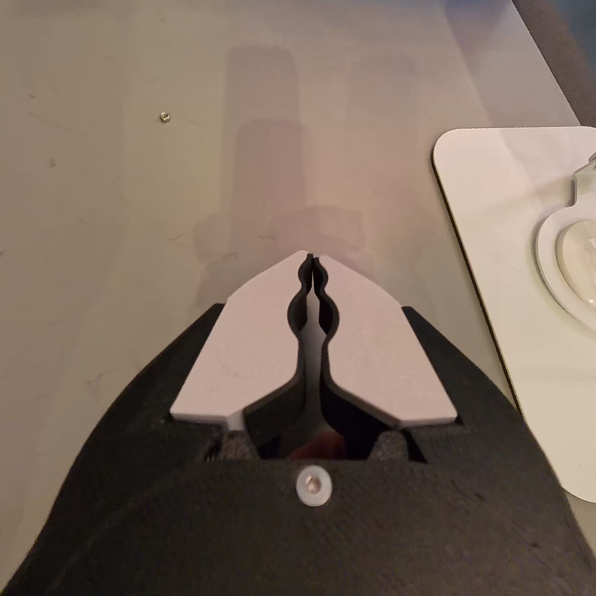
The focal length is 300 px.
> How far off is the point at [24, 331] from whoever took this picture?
roughly 144 mm
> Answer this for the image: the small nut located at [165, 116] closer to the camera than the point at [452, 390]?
nope
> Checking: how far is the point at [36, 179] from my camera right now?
roughly 162 mm
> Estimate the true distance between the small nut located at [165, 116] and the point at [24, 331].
roughly 136 mm
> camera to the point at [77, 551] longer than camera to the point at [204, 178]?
nope
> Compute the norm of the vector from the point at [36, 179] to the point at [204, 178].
roughly 84 mm
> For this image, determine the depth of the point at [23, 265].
roughly 151 mm
